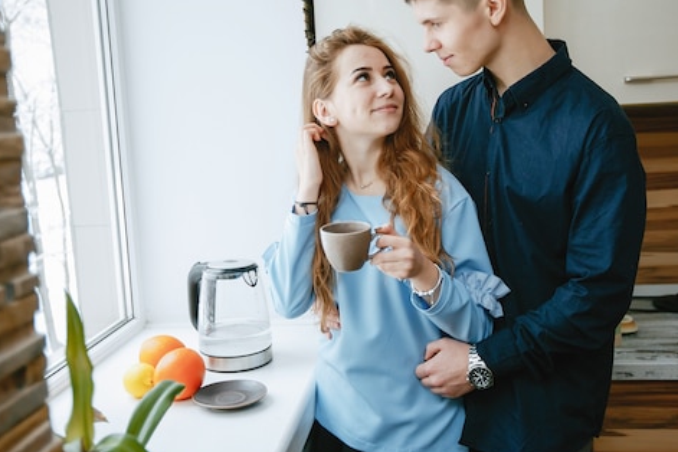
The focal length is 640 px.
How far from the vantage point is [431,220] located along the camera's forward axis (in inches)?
51.0

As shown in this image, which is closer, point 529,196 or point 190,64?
point 529,196

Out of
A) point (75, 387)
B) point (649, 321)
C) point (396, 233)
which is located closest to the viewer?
point (75, 387)

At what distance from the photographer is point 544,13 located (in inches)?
67.5

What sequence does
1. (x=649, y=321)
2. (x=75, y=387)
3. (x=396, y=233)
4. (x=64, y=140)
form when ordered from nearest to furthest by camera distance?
1. (x=75, y=387)
2. (x=396, y=233)
3. (x=64, y=140)
4. (x=649, y=321)

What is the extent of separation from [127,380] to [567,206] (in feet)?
3.31

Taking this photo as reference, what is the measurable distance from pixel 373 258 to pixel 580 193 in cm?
44

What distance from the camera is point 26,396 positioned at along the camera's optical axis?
55 cm

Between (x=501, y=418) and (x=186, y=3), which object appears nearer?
(x=501, y=418)

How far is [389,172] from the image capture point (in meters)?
1.38

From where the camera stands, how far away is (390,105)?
4.38ft

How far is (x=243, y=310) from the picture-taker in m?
1.69

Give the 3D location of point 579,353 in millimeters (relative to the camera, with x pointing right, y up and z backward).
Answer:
(496, -262, -1323)

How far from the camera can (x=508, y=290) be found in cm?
128

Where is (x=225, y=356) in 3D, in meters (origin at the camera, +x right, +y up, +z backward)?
(-0.27, -0.31, -1.59)

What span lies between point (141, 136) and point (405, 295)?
101 cm

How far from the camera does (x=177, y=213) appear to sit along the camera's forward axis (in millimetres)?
1929

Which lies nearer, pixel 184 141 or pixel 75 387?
pixel 75 387

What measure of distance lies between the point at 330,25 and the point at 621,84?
0.82 m

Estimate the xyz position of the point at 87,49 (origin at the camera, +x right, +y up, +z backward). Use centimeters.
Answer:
(-70, 49, -179)

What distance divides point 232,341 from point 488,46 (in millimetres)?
937

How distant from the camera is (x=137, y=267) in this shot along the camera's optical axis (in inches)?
76.5

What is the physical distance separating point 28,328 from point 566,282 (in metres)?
1.06
